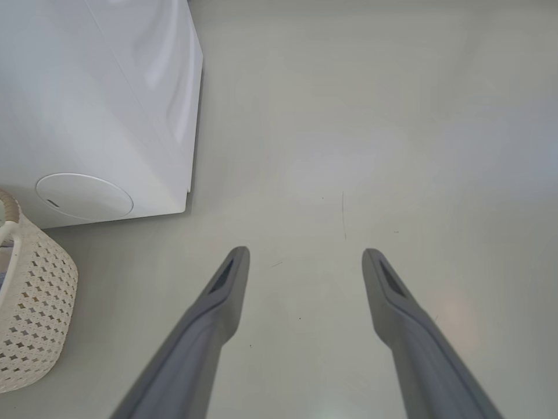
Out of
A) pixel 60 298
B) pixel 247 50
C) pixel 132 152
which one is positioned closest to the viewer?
pixel 132 152

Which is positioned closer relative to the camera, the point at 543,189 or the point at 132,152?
the point at 132,152

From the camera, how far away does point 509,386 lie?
0.924 feet

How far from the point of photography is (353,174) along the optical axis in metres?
0.441

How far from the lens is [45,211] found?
0.389 metres

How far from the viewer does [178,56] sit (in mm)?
450

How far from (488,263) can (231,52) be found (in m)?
0.637

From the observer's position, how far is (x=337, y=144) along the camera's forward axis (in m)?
0.477

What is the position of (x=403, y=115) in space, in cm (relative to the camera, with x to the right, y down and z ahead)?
(22.2, -16.8, 49.6)

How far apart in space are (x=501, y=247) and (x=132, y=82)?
482 millimetres

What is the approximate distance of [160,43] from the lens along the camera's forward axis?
377mm

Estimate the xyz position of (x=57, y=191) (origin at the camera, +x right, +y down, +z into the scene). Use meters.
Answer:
(-0.269, -0.022, 0.354)

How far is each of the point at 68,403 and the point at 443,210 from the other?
524 mm

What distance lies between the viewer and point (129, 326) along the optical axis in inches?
14.20

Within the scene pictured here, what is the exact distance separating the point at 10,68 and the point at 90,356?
1.028 feet

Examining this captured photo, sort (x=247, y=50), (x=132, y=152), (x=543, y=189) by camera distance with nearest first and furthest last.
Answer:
1. (x=132, y=152)
2. (x=543, y=189)
3. (x=247, y=50)

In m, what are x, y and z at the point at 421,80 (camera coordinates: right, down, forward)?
(0.278, -0.253, 0.539)

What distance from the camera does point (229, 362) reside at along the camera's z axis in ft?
1.071

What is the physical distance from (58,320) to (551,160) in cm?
72.8

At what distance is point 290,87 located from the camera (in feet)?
1.851

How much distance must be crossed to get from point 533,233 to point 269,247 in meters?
0.361

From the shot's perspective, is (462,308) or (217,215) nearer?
(462,308)
